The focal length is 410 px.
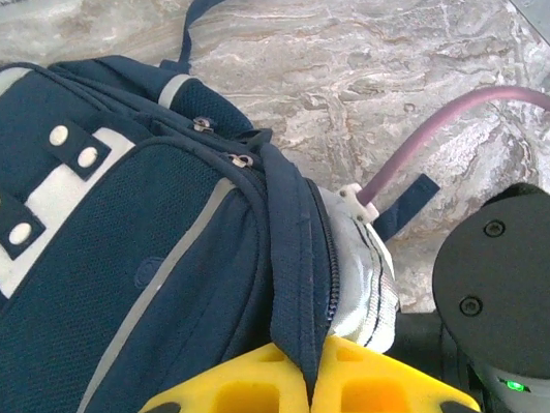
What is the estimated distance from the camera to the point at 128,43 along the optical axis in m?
0.418

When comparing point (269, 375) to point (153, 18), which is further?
point (153, 18)

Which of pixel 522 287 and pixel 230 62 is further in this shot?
pixel 230 62

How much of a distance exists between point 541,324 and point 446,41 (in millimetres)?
453

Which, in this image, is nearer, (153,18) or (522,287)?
(522,287)

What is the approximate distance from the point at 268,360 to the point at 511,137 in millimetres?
453

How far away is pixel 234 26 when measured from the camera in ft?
1.449

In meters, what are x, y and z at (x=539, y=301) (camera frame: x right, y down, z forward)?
(0.072, 0.026, 0.105)

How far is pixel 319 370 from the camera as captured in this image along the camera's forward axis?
7.3 cm

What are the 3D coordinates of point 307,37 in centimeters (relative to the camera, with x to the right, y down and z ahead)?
(3.6, -18.7, 44.7)

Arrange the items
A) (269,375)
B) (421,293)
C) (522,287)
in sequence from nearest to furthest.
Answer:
(269,375), (522,287), (421,293)

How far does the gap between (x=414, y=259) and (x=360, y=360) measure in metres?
0.317

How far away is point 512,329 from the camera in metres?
0.105

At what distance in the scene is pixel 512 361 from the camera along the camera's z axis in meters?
0.101

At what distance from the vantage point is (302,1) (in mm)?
465

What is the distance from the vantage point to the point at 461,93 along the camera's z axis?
0.446 meters

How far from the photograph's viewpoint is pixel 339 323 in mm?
98

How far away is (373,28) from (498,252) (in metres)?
0.412

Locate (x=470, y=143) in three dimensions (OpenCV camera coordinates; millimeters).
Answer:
(211, -68, 423)

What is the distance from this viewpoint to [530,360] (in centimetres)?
9.9

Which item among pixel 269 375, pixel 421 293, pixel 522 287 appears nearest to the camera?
pixel 269 375

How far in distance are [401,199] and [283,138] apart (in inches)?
5.11

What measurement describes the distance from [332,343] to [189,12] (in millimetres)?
430
